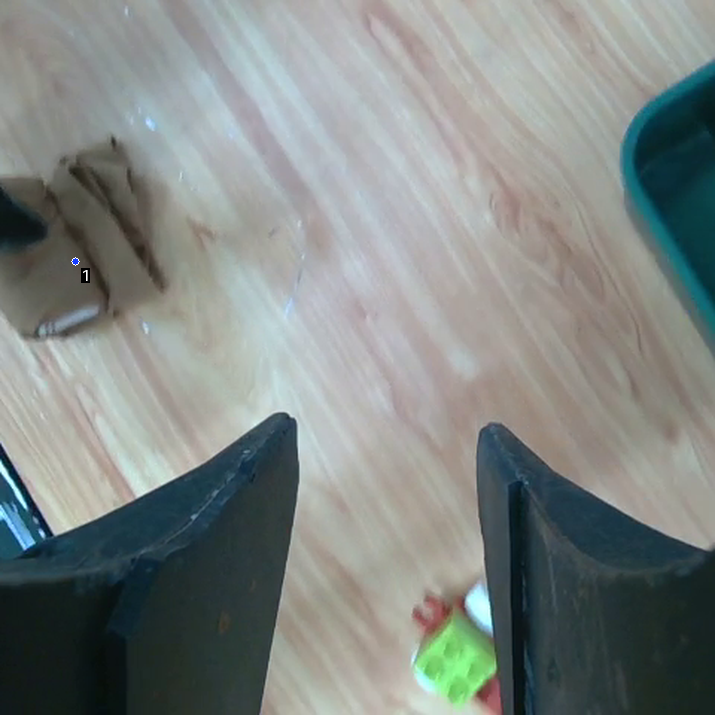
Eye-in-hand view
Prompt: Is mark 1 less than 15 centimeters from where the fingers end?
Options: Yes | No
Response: No

